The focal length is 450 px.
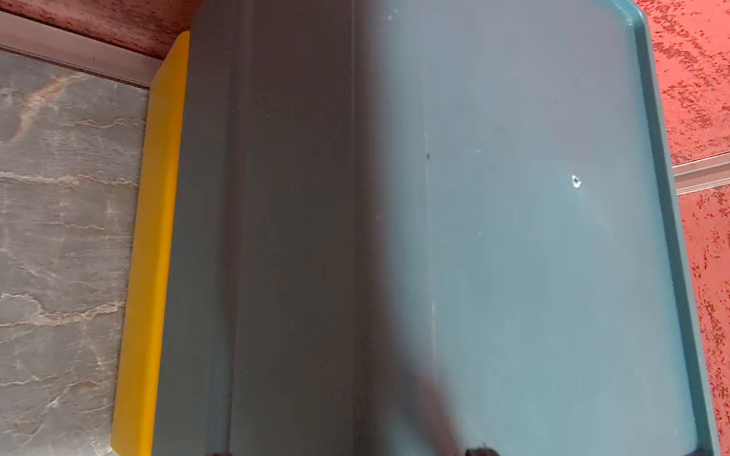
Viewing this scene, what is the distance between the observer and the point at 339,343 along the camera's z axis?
3.75 inches

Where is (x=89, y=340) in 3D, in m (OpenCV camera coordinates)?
(-0.153, 0.059, 0.247)

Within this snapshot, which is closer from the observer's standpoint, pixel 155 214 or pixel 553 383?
pixel 553 383

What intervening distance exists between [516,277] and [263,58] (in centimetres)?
10.2

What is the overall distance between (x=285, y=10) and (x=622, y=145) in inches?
5.70

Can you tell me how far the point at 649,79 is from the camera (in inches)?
8.62

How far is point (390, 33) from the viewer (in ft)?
0.34

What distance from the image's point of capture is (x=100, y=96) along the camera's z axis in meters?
0.27

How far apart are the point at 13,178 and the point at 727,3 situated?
443mm

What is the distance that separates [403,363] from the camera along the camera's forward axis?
0.290 ft

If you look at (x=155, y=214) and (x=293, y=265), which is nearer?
(x=293, y=265)

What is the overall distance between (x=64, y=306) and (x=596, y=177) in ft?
0.87

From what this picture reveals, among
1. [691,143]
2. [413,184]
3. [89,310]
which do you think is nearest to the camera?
[413,184]

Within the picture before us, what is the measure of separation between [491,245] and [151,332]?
158mm

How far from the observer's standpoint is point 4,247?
0.751 ft

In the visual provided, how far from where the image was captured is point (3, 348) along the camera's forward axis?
0.22m

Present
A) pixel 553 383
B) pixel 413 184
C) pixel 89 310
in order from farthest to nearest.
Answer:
1. pixel 89 310
2. pixel 553 383
3. pixel 413 184

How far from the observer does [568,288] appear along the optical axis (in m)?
0.14

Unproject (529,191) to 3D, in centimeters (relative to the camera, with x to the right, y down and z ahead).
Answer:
(4.9, -1.0, 13.7)

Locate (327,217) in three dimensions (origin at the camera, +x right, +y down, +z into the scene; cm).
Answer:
(-0.9, -0.2, 10.5)

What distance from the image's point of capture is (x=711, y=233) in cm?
63.0

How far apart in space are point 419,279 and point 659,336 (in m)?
0.14

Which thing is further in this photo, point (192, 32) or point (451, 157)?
point (192, 32)
